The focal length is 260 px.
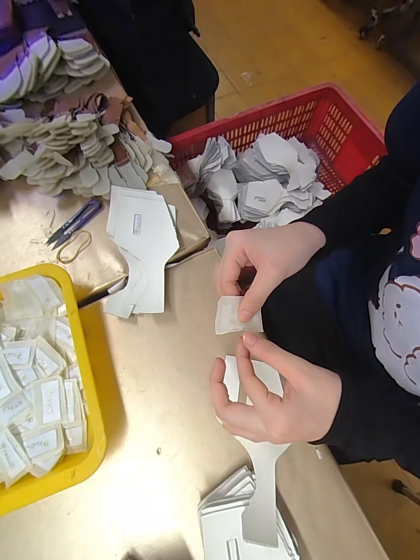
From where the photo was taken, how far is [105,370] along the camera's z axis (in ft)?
1.178

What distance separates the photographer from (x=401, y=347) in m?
0.264

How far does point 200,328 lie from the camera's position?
0.365 m

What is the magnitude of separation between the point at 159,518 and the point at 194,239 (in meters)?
0.352

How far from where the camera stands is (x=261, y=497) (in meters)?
0.283

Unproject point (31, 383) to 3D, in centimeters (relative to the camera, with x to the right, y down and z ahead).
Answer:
(-21.7, 12.6, 31.7)

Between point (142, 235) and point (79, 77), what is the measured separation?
1.155 feet

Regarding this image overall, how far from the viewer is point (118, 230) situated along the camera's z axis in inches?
15.36

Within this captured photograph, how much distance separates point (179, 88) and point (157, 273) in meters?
0.732

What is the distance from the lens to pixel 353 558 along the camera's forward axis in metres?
0.292

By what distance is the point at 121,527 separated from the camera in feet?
0.961

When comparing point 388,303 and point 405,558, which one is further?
point 405,558

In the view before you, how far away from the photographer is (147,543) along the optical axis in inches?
11.37

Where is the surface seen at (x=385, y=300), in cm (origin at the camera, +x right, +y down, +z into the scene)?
(18.8, 2.2, 28.0)

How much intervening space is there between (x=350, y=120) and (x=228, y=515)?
3.039 feet

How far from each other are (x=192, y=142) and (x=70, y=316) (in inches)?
23.34

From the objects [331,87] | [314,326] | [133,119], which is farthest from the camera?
[331,87]

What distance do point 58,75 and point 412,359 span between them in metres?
0.693

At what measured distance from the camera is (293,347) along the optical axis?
1.339ft

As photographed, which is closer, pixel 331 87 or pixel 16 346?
pixel 16 346

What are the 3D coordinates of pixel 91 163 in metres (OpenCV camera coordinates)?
(-0.180, -0.177, 0.396)

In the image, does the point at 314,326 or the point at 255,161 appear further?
the point at 255,161

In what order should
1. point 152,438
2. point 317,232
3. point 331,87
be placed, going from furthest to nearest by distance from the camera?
point 331,87, point 152,438, point 317,232
